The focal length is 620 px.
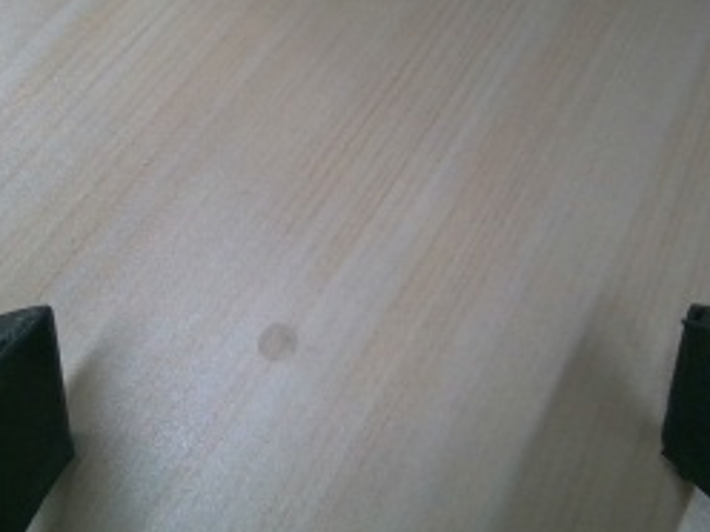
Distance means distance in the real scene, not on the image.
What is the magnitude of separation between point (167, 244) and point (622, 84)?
9.9 centimetres

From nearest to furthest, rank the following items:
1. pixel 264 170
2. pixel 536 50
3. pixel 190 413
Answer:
pixel 190 413 → pixel 264 170 → pixel 536 50

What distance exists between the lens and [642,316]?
4.36 inches

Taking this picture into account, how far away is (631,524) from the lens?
0.311 feet

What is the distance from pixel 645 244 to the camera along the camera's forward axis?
0.117 meters

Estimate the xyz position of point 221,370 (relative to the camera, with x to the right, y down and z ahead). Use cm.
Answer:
(-2.2, 1.7, 9.9)

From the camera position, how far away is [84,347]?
9.9 cm

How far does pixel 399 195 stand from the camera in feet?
0.384

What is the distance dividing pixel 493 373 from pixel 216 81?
78 mm

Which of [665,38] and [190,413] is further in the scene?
[665,38]

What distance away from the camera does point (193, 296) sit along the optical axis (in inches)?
4.12

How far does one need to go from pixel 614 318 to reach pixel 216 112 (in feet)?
0.271

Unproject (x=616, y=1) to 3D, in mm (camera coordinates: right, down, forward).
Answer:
(59, -60, 148)

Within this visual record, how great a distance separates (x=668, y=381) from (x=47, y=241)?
0.109 metres

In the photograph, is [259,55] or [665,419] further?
[259,55]

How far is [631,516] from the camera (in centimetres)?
9.5

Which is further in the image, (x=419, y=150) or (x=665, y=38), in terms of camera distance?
(x=665, y=38)

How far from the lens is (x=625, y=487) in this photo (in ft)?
0.319

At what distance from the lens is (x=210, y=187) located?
0.114m

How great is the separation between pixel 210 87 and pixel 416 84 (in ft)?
0.137

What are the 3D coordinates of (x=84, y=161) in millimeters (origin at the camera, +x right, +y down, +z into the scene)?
(-51, -20, 114)

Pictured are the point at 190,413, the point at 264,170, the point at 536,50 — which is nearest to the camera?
the point at 190,413
